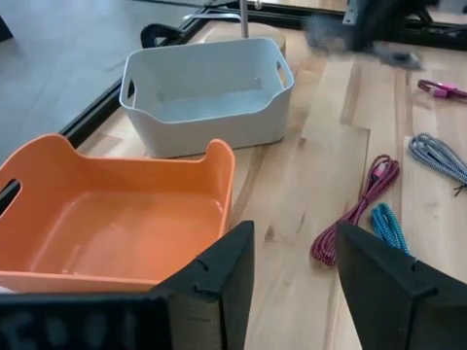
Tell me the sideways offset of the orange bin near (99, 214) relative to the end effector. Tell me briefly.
From here, 7.4 inches to the left.
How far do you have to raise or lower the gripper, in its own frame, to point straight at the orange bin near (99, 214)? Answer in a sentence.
Move 3.7 inches down.
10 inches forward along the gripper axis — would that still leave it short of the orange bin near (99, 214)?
No.
